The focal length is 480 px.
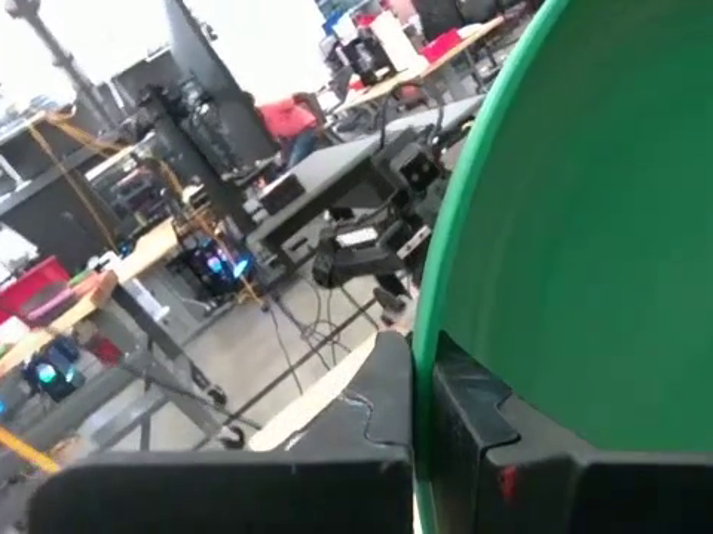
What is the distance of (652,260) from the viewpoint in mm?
132

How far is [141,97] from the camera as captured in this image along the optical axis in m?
1.122

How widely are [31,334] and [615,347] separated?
2.544 meters

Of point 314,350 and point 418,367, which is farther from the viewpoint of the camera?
point 314,350

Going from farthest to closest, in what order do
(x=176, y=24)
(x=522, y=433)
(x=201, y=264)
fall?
1. (x=201, y=264)
2. (x=176, y=24)
3. (x=522, y=433)

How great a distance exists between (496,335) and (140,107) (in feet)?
3.979

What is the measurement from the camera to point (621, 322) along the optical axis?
0.443 ft

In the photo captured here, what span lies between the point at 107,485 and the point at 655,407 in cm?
15.4

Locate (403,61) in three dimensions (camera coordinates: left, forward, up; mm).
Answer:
(-387, 3928, 1682)

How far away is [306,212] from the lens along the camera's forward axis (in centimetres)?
121.7

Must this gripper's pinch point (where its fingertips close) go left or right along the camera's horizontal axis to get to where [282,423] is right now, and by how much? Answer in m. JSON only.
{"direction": "left", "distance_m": 0.137}

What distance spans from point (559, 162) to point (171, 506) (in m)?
0.114

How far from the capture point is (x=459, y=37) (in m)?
3.535

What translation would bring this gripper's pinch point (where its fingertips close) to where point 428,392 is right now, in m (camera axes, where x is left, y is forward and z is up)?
(0.001, -0.020, -0.003)

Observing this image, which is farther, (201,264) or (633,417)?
(201,264)

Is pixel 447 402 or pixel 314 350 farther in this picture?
pixel 314 350

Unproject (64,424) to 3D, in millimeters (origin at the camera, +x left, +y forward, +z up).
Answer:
(1329, 2226, -722)

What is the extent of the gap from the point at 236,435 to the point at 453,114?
80.10 inches

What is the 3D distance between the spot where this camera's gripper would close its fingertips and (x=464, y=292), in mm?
19

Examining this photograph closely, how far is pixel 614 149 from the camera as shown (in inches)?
4.80

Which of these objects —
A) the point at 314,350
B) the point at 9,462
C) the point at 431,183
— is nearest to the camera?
the point at 431,183

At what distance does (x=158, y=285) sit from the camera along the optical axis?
4360mm

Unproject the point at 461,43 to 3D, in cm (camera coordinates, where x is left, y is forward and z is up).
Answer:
(-75.6, 343.1, 160.7)

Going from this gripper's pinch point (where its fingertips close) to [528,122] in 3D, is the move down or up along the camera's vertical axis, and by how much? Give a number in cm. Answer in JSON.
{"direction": "up", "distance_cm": 5.3}

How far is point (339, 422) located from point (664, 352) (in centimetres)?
12.0

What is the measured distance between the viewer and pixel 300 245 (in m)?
1.233

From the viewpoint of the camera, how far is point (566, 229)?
0.126 meters
